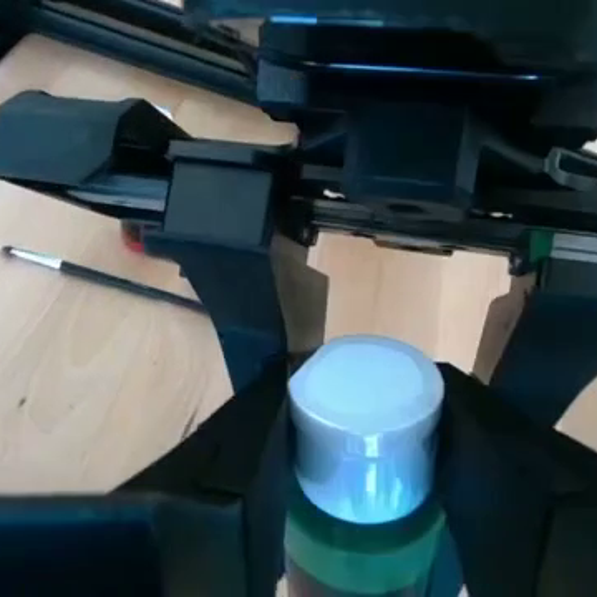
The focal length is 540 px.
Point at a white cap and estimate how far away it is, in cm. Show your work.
Pixel: (367, 387)
Opposite edges: (366, 335), (366, 523)
Size in pixels = 523 - 335 = 188 px
Actual size ≈ 3.0 cm
Distance from the camera = focal length · actual size / size in pixels = 540 · 3.0 / 188 = 8.6 cm
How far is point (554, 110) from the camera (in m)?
0.088
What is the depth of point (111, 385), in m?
0.290
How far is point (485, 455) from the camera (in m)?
0.076
